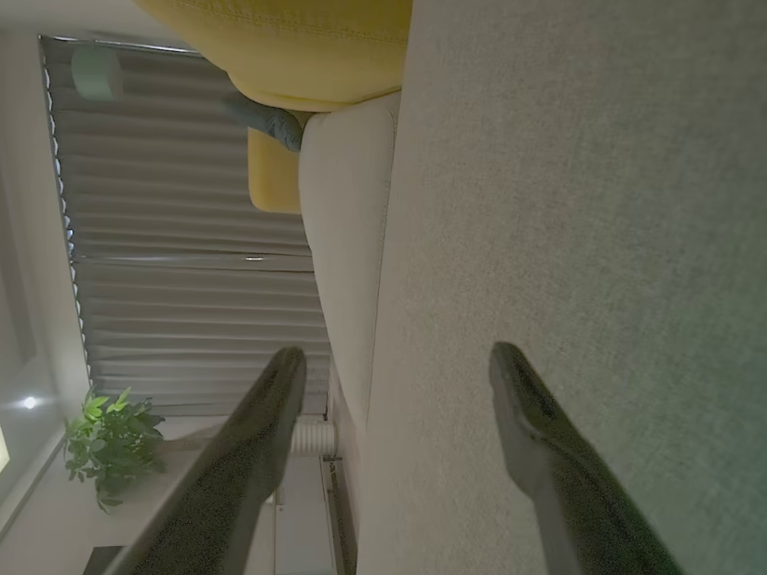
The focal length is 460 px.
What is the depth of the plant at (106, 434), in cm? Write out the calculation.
Actual span ≈ 69.7 cm
Edges: (83, 404), (140, 478)
Span in the image = √((140 - 83)² + (478 - 404)²) = 93 px
Distance = focal length · actual span / span in the image = 460 · 69.7 / 93 = 344.8 cm
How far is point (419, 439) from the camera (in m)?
0.278
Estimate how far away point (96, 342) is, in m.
3.846
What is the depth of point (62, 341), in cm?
370.3
